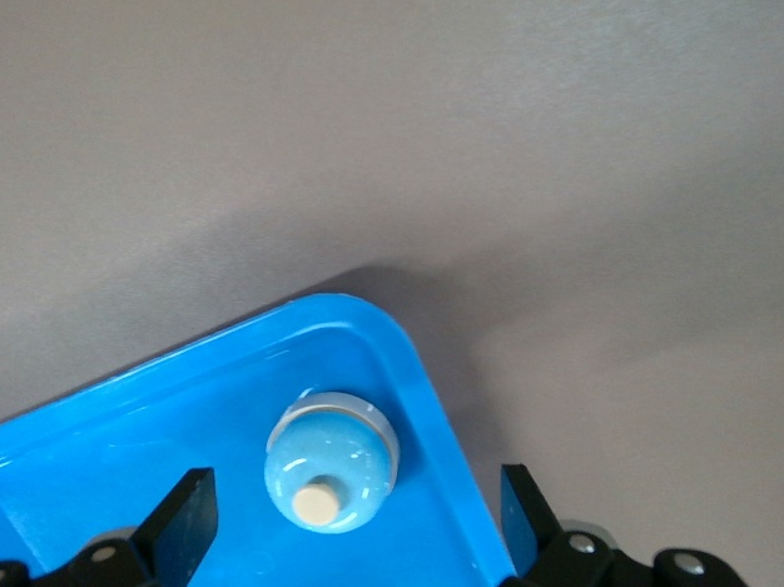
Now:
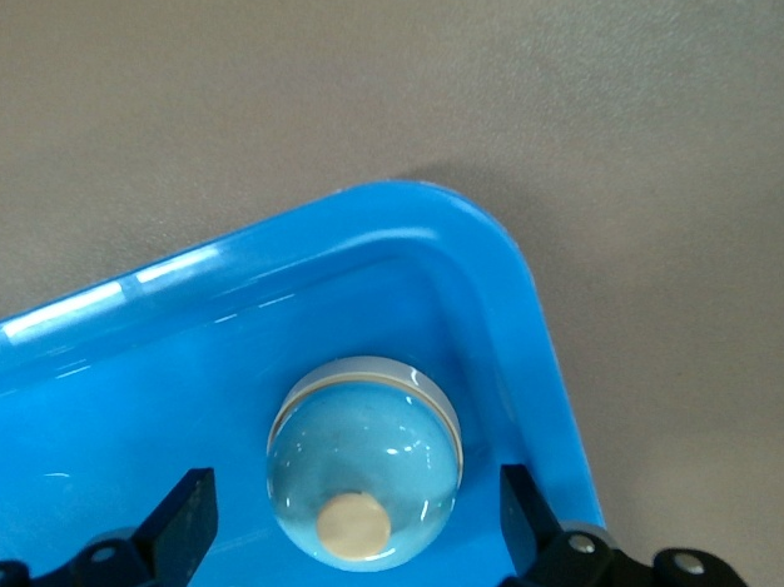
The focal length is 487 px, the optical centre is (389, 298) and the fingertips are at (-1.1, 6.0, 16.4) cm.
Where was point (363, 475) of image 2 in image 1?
[323, 472]
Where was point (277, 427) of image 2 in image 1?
[273, 438]
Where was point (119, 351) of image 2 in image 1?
[168, 393]
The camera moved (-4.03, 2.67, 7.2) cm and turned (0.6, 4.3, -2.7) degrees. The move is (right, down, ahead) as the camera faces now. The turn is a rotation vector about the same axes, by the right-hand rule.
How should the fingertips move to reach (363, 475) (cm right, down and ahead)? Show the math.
In image 1: (323, 472)
Lens distortion: small
Without the rotation = (323, 472) rotated by (-0.6, -4.3, 2.7) degrees = (277, 476)
Shift in x = 277 - 363 = -86 px
Pixels from centre = 277 - 389 = -112 px
Depth = (focal length * move right - pixels from centre * move ahead) / shift = (487 * (-4.03) - (-112) * 7.2) / (-86) = (-1962.61 - (-806.4)) / (-86) = -1156.21 / (-86) = 13.4 cm
Right of the camera = (x - centre x) * depth / focal length = (363 - 389) * 13.4 / 487 = -0.7 cm
Down from the camera = (y - centre y) * depth / focal length = (475 - 298) * 13.4 / 487 = 4.9 cm
From the fingertips = (right, down, depth) - fingertips = (-0.7, 4.9, 13.4) - (-1.1, 6.0, 16.4) = (0.4, -1.1, -3.0) cm
Would closing now pinch that exact spot? maybe
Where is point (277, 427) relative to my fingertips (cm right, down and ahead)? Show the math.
In image 1: (273, 438)
Lens distortion: small
Without the rotation = (273, 438) rotated by (-0.6, -4.3, 2.7) degrees = (226, 440)
Shift in x = 226 - 277 = -51 px
Pixels from centre = 226 - 389 = -163 px
Depth = (focal length * move right - pixels from centre * move ahead) / shift = (487 * (-4.03) - (-163) * 7.2) / (-51) = (-1962.61 - (-1173.6)) / (-51) = -789.01 / (-51) = 15.5 cm
Right of the camera = (x - centre x) * depth / focal length = (277 - 389) * 15.5 / 487 = -3.6 cm
Down from the camera = (y - centre y) * depth / focal length = (427 - 298) * 15.5 / 487 = 4.1 cm
From the fingertips = (right, down, depth) - fingertips = (-3.6, 4.1, 15.5) - (-1.1, 6.0, 16.4) = (-2.5, -1.9, -0.9) cm
Would closing now pinch that exact spot? no
